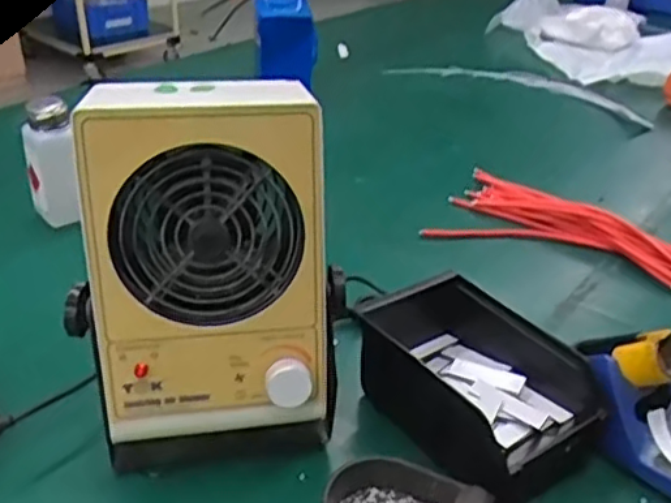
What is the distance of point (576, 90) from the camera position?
1.109m

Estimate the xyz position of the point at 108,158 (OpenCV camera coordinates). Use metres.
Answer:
(-0.126, -0.052, 0.428)

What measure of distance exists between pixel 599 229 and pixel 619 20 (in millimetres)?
607

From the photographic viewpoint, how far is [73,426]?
54.2 centimetres

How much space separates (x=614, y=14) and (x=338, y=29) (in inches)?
17.86

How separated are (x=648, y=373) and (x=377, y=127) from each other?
0.522m

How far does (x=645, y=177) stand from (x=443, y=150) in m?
0.298

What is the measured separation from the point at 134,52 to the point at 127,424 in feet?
8.349

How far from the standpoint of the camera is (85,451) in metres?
0.532

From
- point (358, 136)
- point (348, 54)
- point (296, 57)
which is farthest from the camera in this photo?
point (348, 54)

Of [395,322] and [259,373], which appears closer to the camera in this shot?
[259,373]

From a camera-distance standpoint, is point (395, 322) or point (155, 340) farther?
point (395, 322)

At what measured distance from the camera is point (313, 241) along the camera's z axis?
46.2 cm

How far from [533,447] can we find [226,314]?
0.762 feet

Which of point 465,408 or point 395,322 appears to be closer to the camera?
point 465,408

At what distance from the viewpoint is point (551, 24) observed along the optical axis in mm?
1328

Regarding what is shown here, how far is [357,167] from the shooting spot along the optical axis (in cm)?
85.8

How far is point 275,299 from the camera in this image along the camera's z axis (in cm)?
47.5

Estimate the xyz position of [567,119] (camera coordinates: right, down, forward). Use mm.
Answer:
(350, -199, 1131)

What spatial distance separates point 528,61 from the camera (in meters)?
1.285

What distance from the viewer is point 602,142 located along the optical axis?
3.592 ft

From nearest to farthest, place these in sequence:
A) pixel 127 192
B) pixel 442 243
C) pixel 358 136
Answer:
pixel 127 192 → pixel 442 243 → pixel 358 136

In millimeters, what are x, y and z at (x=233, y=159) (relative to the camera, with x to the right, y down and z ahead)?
(-59, -53, 444)
